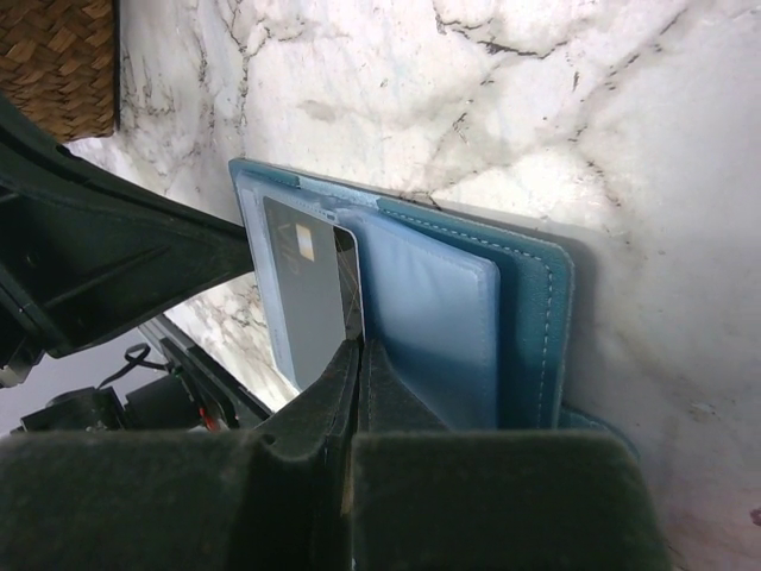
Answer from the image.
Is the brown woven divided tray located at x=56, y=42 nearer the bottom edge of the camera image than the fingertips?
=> No.
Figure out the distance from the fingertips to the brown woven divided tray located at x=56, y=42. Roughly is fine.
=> Around 231mm to the brown woven divided tray.
